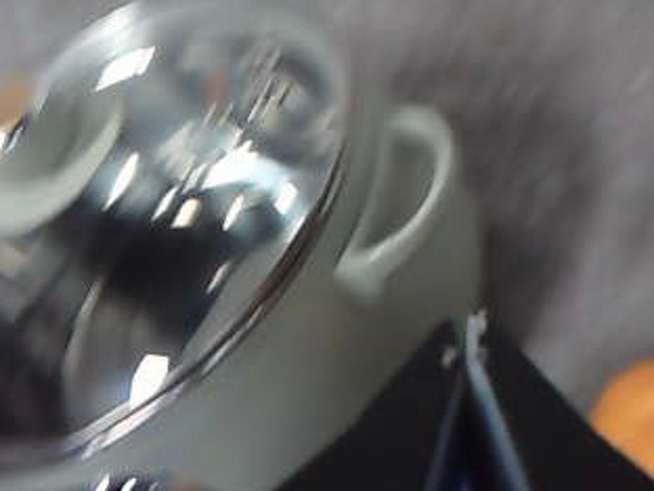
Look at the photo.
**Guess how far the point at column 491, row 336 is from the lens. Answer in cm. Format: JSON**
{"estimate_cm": 12.0}

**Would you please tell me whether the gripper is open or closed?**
It appears to be closed.

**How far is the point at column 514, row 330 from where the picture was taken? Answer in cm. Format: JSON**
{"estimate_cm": 43.1}

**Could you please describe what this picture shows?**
A blurry close-up shows a pale pot-like container with a shiny, reflective top and looped handles, with dark gripper fingers at the bottom and a bit of something orange at the right edge.

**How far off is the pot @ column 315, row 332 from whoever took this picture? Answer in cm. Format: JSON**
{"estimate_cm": 34.0}

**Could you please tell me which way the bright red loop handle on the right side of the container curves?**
The loop handle on the right is actually a pale greyish-white, not bright red, and it curves outward from the container's side.

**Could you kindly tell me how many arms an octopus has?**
An octopus has eight arms.

